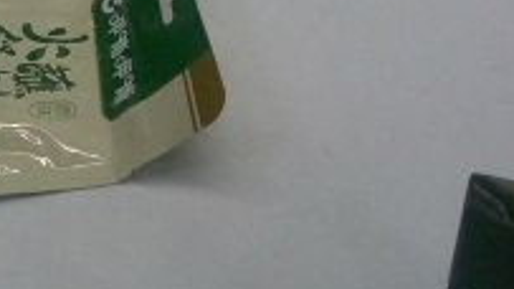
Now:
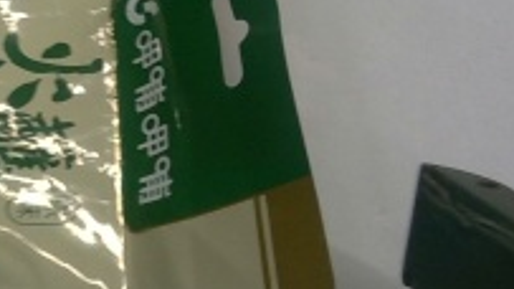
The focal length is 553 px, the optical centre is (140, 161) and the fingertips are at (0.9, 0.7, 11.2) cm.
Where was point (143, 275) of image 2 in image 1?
[118, 139]
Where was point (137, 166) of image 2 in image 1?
[112, 85]
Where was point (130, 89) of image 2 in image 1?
[106, 47]
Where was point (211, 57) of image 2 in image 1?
[154, 13]
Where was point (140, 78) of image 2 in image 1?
[112, 40]
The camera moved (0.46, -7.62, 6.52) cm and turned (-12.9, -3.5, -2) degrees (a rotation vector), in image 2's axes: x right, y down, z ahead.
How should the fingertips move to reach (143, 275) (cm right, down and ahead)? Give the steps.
In image 1: (118, 139)
Lens distortion: small
With the camera's turn undone = (118, 139) rotated by (12.9, 3.5, 2) degrees = (155, 11)
Disparity in y = 11 - 275 = -264 px
Pixels from centre = 11 - 161 = -150 px
Depth = (focal length * move down - pixels from centre * move ahead) / disparity = (553 * (-7.62) - (-150) * 6.52) / (-264) = (-4213.86 - (-978)) / (-264) = -3235.86 / (-264) = 12.3 cm
Right of the camera = (x - centre x) * depth / focal length = (143 - 140) * 12.3 / 553 = 0.1 cm
Down from the camera = (y - centre y) * depth / focal length = (275 - 161) * 12.3 / 553 = 2.5 cm
Offset = (right, down, depth) - fingertips = (0.1, 2.5, 12.3) - (0.9, 0.7, 11.2) = (-0.8, 1.8, 1.1) cm
Between the fingers? no
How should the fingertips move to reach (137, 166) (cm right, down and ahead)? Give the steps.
In image 1: (112, 85)
Lens distortion: small
With the camera's turn undone = (112, 85) rotated by (12.9, 3.5, 2) degrees = (150, -48)
Disparity in y = -48 - 166 = -214 px
Pixels from centre = -48 - 161 = -209 px
Depth = (focal length * move down - pixels from centre * move ahead) / disparity = (553 * (-7.62) - (-209) * 6.52) / (-214) = (-4213.86 - (-1362.68)) / (-214) = -2851.18 / (-214) = 13.3 cm
Right of the camera = (x - centre x) * depth / focal length = (137 - 140) * 13.3 / 553 = -0.1 cm
Down from the camera = (y - centre y) * depth / focal length = (166 - 161) * 13.3 / 553 = 0.1 cm
Offset = (right, down, depth) - fingertips = (-0.1, 0.1, 13.3) - (0.9, 0.7, 11.2) = (-1.0, -0.6, 2.1) cm
Between the fingers? no
